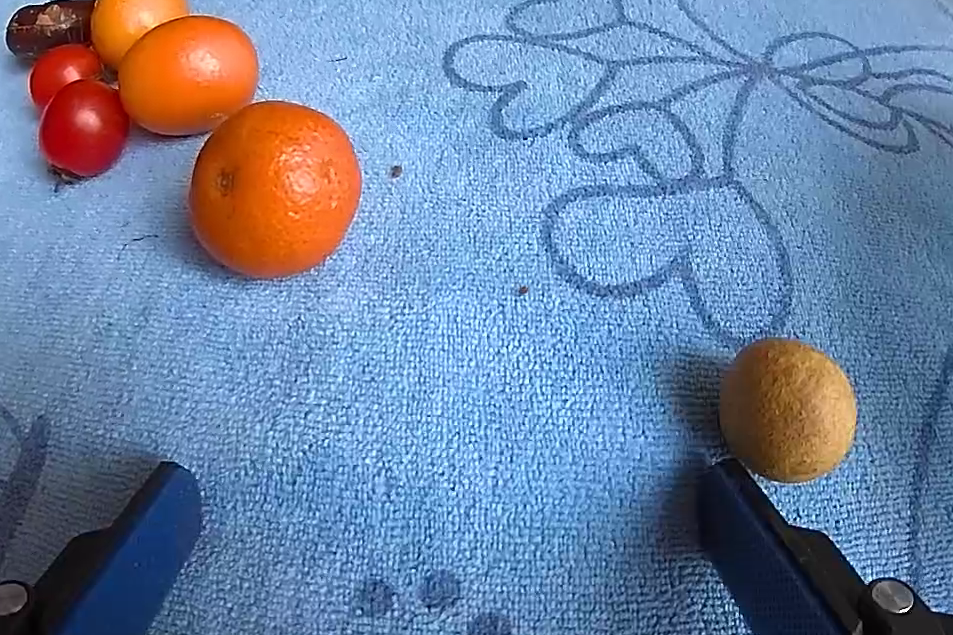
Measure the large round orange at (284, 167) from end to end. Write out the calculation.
Real size ≈ 3.7 cm
Edge pixels: (234, 269), (313, 110)
Apparent size = sqrt((313 - 234)^2 + (269 - 110)^2) = 178 px
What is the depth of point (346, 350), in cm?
12.4
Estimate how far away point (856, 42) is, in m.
0.185
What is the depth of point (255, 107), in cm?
12.2
